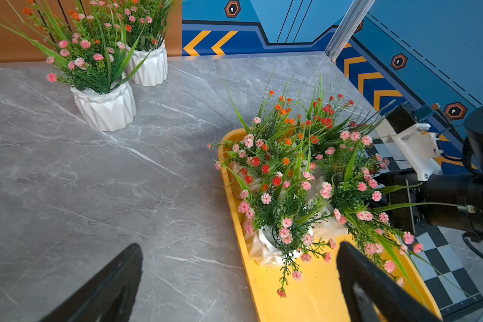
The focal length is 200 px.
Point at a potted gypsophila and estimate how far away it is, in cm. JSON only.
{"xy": [89, 54], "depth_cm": 26.7}
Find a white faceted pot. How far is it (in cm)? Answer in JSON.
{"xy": [108, 111], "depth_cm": 34.0}
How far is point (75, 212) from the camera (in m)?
0.295
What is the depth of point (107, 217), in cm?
30.2
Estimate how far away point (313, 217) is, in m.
0.242
